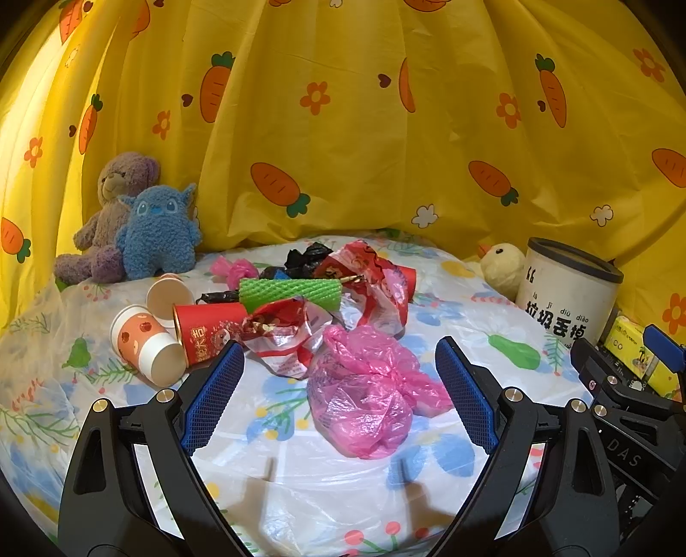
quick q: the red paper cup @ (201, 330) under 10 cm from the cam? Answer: no
